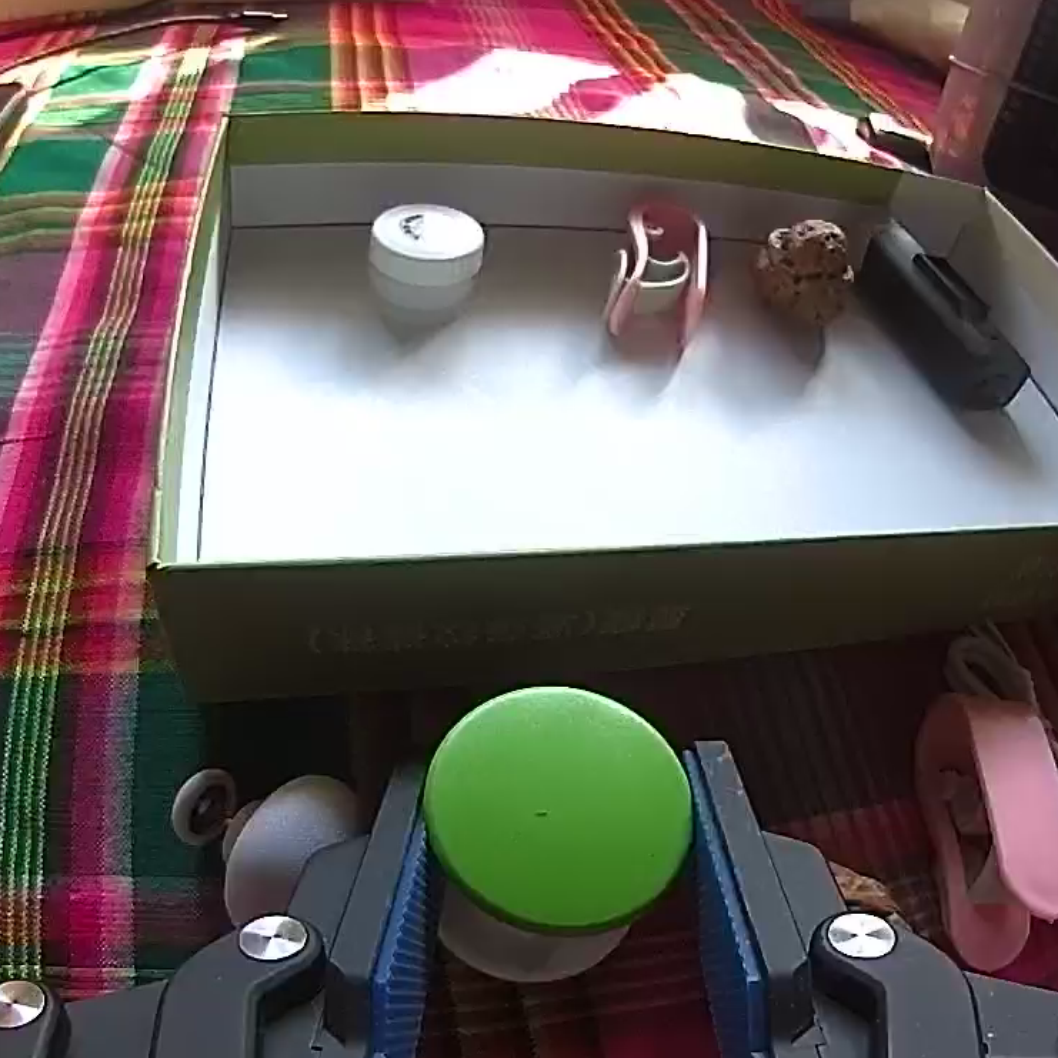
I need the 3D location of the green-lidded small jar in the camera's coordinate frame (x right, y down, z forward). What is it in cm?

(-0.1, 3.1, 10.3)

